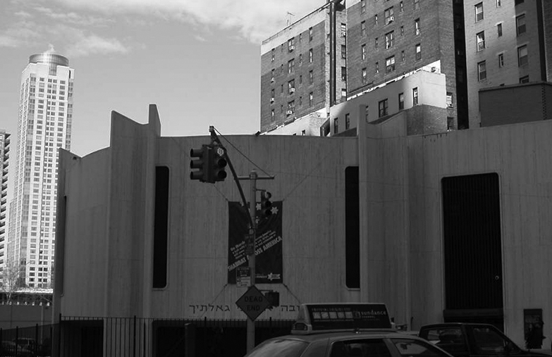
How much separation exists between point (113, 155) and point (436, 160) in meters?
15.3

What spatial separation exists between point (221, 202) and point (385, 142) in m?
8.41

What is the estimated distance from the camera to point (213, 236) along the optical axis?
39.8 metres

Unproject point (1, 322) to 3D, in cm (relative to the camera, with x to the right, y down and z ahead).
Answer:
(-2563, 1352, 8086)

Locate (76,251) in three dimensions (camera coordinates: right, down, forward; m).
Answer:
(-10.13, 3.73, 43.75)

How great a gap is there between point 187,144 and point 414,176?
11.0 meters

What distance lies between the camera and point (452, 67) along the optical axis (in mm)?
76197

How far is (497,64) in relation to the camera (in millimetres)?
70026

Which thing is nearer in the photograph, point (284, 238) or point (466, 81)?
point (284, 238)

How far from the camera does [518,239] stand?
125 feet

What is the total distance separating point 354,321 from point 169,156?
25.5 m

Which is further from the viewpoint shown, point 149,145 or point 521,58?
point 521,58

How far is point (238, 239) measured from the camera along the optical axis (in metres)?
39.5

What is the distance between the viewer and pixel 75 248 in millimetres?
43947

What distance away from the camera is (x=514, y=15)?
6811 cm

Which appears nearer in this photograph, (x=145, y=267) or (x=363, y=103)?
(x=145, y=267)

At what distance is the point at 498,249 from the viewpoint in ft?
127

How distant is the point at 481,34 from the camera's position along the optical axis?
236 ft

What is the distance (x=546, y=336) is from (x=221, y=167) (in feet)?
69.1

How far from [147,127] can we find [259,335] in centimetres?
1120

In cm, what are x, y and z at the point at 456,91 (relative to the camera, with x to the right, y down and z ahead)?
(1631, -790, 7637)
